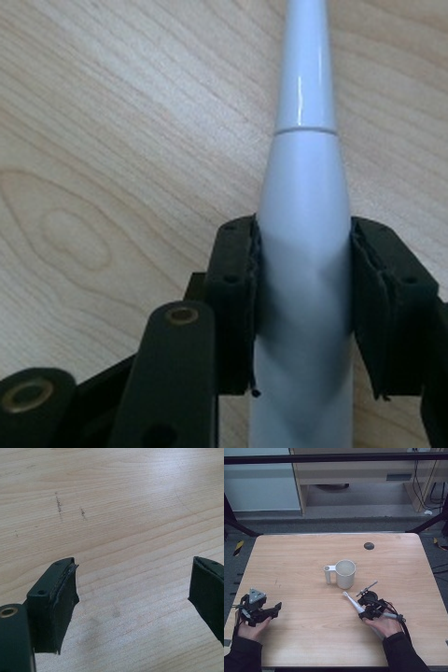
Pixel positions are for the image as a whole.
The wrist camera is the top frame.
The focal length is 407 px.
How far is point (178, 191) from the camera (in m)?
0.12
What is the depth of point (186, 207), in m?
0.12
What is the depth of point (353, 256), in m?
0.09
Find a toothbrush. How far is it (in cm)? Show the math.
Location: (301, 232)
Edges: (258, 224), (350, 224)
Size in pixels = 350 - 258 = 92 px
Physical size ~ 2.1 cm
Depth = focal length * physical size / size in pixels = 407 * 2.1 / 92 = 9.3 cm
